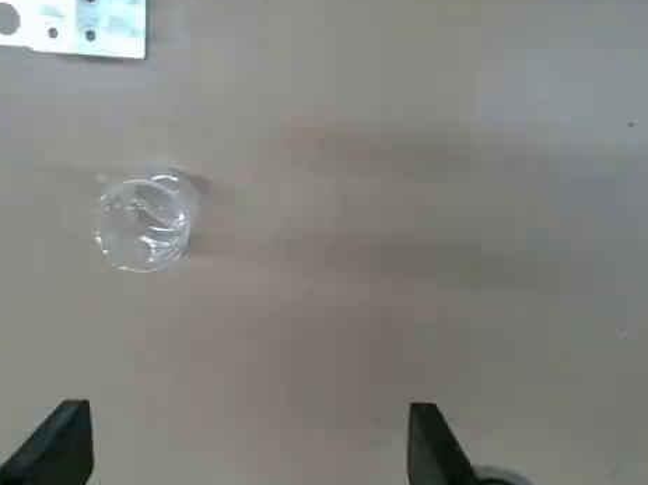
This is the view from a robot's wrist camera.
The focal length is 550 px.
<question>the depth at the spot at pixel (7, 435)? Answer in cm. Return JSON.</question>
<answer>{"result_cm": 57.6}</answer>
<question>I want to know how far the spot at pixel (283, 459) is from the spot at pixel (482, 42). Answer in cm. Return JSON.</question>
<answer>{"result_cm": 48.4}</answer>
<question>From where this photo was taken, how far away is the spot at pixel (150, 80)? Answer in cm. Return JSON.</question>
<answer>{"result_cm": 49.5}</answer>
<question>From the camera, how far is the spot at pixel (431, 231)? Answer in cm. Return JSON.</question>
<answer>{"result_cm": 55.9}</answer>
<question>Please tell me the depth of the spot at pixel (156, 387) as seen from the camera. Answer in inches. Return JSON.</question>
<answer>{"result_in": 22.7}</answer>
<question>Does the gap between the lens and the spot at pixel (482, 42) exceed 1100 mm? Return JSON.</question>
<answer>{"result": false}</answer>
